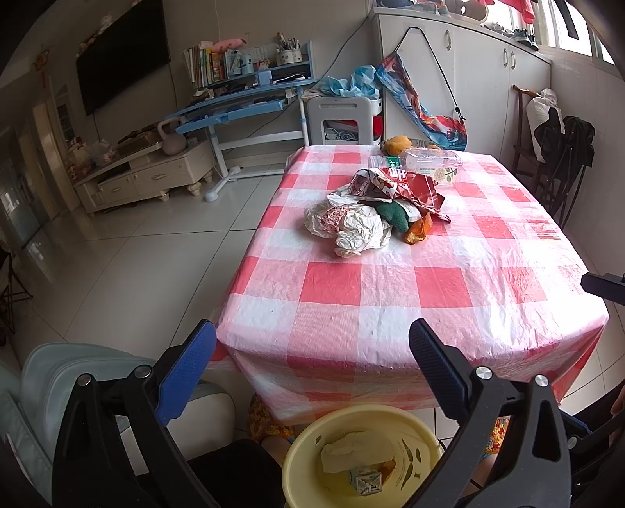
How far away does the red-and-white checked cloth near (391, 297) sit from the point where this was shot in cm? 21.3
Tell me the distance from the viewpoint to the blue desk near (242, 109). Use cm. 88.6
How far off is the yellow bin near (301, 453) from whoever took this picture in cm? 25.9
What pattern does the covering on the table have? It has a checked pattern of red, pink and white squares.
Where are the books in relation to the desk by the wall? The books are standing on top of the desk, at its left end.
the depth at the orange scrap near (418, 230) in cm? 25.3
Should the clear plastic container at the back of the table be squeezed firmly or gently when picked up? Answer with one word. Gently
